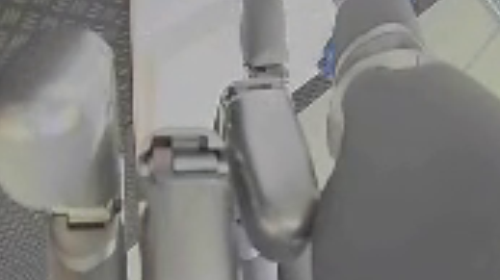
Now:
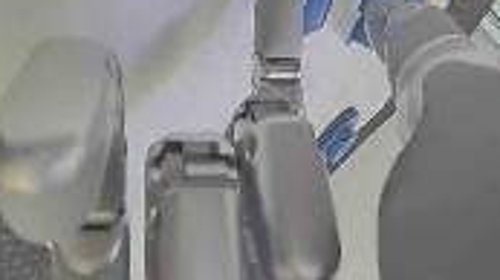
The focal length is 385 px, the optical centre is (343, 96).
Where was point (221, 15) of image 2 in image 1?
out of view
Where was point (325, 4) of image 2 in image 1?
out of view
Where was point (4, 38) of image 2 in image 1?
out of view
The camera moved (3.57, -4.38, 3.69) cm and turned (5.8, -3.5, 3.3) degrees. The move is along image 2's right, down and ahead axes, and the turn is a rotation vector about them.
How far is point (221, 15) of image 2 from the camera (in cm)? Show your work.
Match in image 1: out of view, so can't triangulate
Depth by eye ≈ 12.9 cm
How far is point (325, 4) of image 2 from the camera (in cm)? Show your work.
Match in image 1: out of view, so can't triangulate
Depth by eye ≈ 15.4 cm
